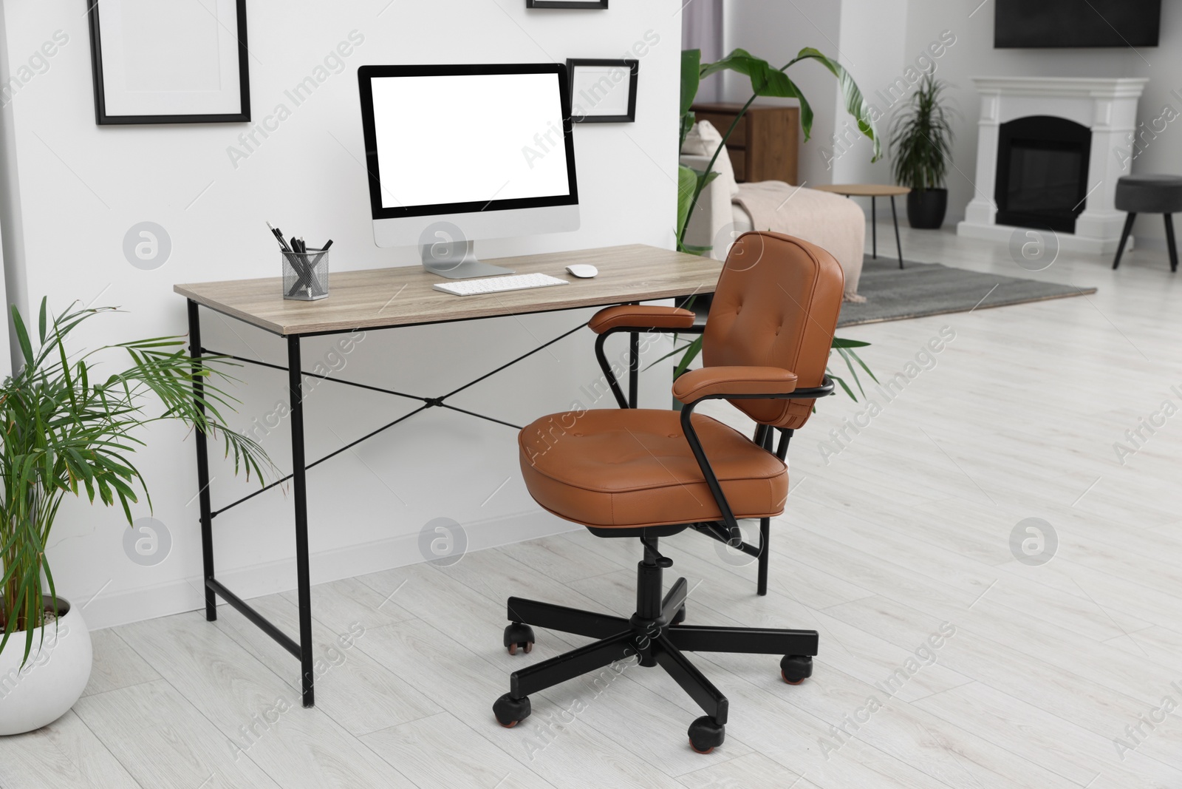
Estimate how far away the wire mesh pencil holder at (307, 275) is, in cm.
242.2
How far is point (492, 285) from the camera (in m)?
2.582
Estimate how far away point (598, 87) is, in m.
3.145
